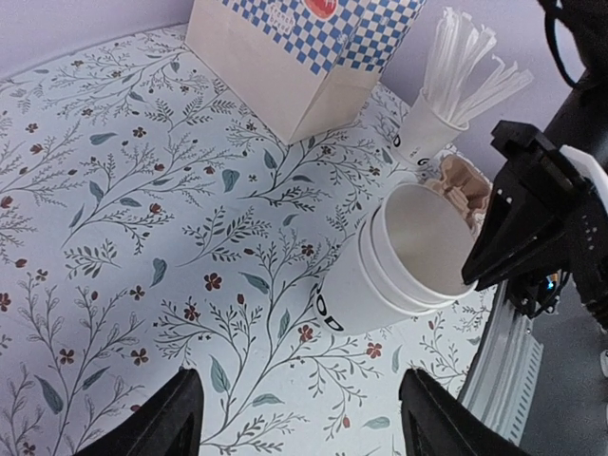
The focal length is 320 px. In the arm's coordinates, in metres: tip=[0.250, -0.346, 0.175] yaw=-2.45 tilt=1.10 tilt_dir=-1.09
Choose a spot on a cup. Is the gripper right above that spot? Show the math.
Cup: at (425, 133)
Spot straight below the gripper: (221, 404)
Error right in the picture ≈ 0.222 m
Error up in the picture ≈ 0.333 m
Picture right, in the arm's axes = (cos(yaw), sin(yaw)) = (cos(-2.45), sin(-2.45)) = (-0.770, -0.638)
Picture up, in the arm's axes = (-sin(yaw), cos(yaw)) = (0.638, -0.770)
Move = error right × picture right + error up × picture up = 0.222 × (-0.770, -0.638) + 0.333 × (0.638, -0.770) = (0.042, -0.398) m
Target = tip + move = (0.250, -0.346) + (0.042, -0.398) = (0.292, -0.744) m
Length of the move = √(0.042² + (-0.398)²) = 0.400 m
Lined up (within 0.02 m)? 0.400 ≥ 0.02, so no
